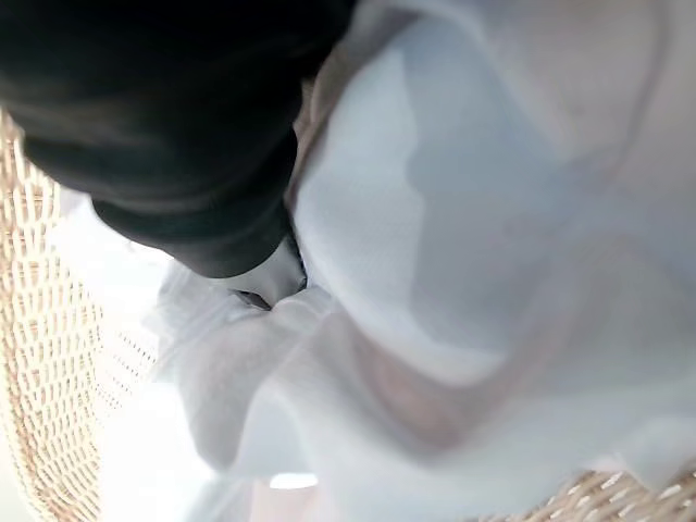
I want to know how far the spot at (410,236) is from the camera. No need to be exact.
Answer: I'd estimate 8cm.
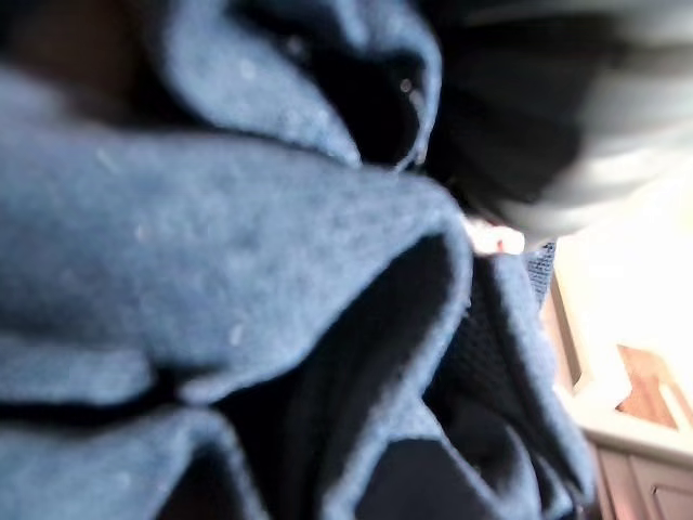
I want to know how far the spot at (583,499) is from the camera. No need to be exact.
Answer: I'd estimate 7cm.
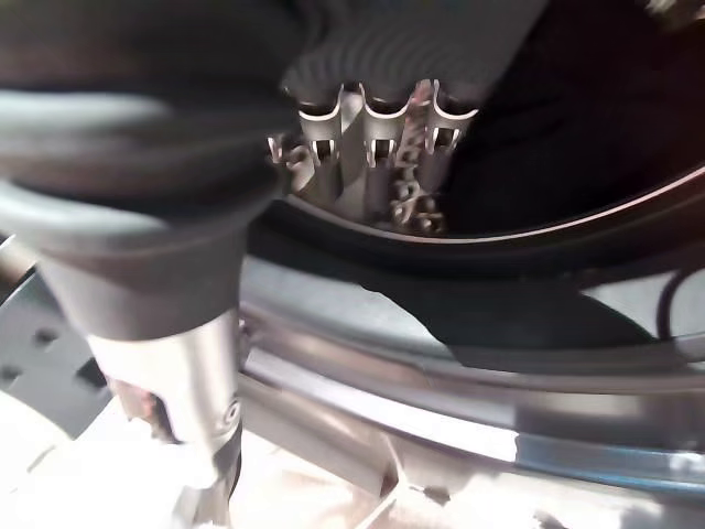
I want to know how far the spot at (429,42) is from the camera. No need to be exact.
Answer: I'd estimate 7cm.
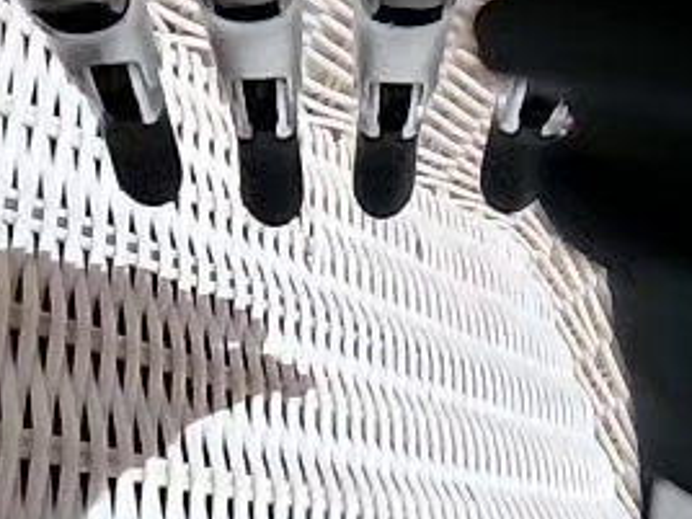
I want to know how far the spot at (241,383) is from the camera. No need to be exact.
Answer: I'd estimate 20cm.
